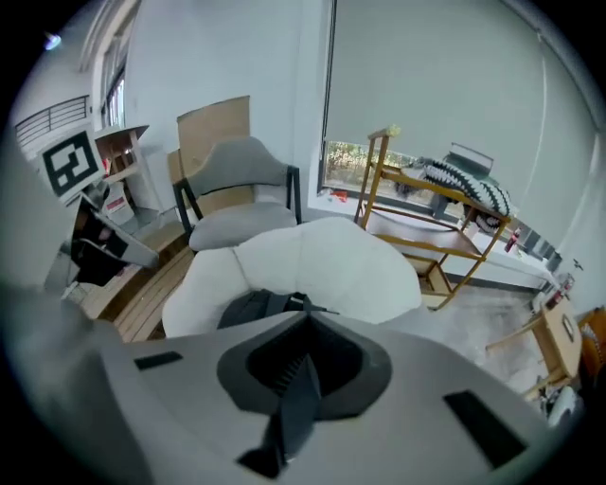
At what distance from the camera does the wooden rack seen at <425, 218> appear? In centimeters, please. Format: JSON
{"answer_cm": 71.0}
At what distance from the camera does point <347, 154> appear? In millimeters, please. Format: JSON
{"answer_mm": 866}
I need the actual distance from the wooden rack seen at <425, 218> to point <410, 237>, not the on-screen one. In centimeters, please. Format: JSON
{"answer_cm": 39.8}
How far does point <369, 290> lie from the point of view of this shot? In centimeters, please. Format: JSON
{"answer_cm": 43.0}
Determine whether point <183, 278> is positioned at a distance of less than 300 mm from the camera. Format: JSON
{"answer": false}
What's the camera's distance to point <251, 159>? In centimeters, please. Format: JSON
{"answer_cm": 66.4}
